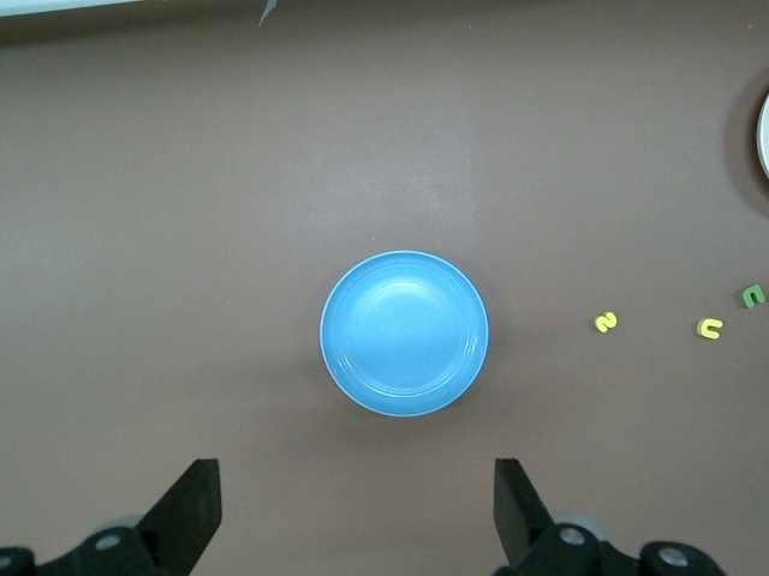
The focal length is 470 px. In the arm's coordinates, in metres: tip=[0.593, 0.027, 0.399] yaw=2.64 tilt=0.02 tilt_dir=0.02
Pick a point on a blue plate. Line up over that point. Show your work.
Blue plate: pixel (404, 323)
Spot straight below the gripper: (386, 312)
Gap right in the picture ≈ 0.022 m
Gap up in the picture ≈ -0.014 m
Picture right, in the arm's axes = (cos(yaw), sin(yaw)) = (cos(2.64), sin(2.64)) = (-0.877, 0.481)
Picture up, in the arm's axes = (-sin(yaw), cos(yaw)) = (-0.481, -0.877)
Move = gap right × picture right + gap up × picture up = 0.022 × (-0.877, 0.481) + (-0.014) × (-0.481, -0.877) = (-0.013, 0.023) m
Goal = tip + move = (0.593, 0.027) + (-0.013, 0.023) = (0.580, 0.050) m
Distance to move = √((-0.013)² + 0.023²) = 0.026 m
Lined up before the move (within 0.02 m)? 0.026 ≥ 0.02, so no
